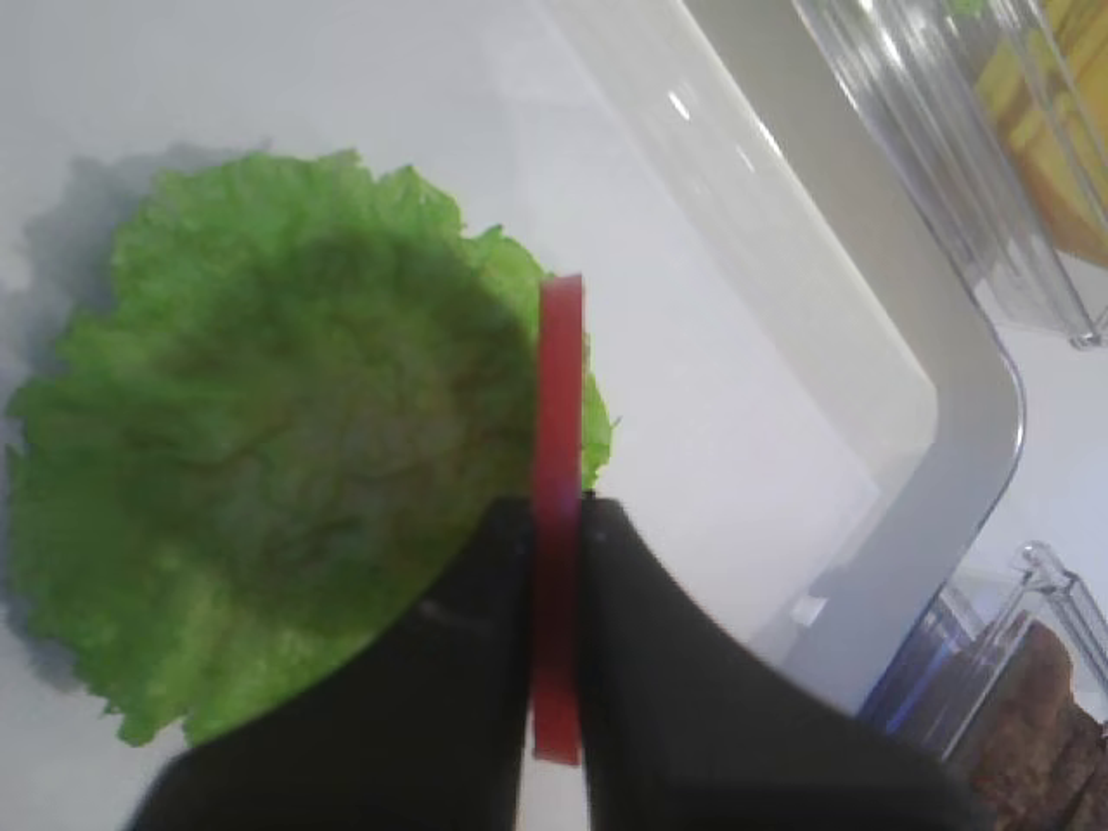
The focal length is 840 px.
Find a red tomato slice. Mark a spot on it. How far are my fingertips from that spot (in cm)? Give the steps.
Where the fingertips would meet: at (555, 562), depth ≈ 12.2 cm
Red tomato slice: at (558, 521), depth ≈ 11.0 cm
Forward = object depth - fingertip depth = 11.0 - 12.2 = -1.2 cm
Right of the fingertips ≈ 0.0 cm
Down from the fingertips ≈ -0.8 cm
Total distance = √(forward² + right² + down²) = √((-1.2)² + 0.0² + (-0.8)²) = 1.4 cm
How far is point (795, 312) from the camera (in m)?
0.250
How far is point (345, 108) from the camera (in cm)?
17.9
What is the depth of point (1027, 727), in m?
0.216
